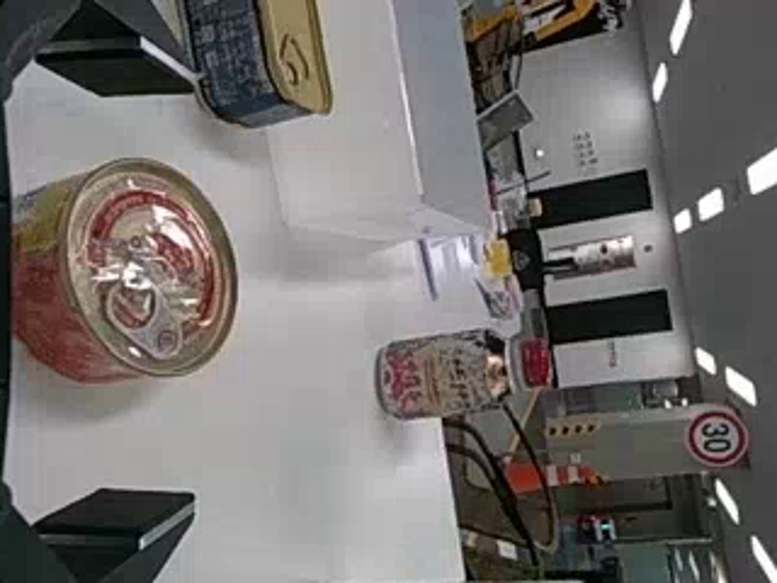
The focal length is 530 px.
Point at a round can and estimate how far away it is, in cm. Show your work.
Position in the image: (125, 285)
Endpoints: (118, 161), (130, 377)
Size in the image = √((130 - 118)² + (377 - 161)²) = 216 px
True size ≈ 7.1 cm
Depth = focal length · true size / size in the image = 530 · 7.1 / 216 = 17.4 cm
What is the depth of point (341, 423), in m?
0.354
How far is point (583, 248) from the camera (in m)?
8.147
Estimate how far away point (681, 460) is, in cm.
463.3
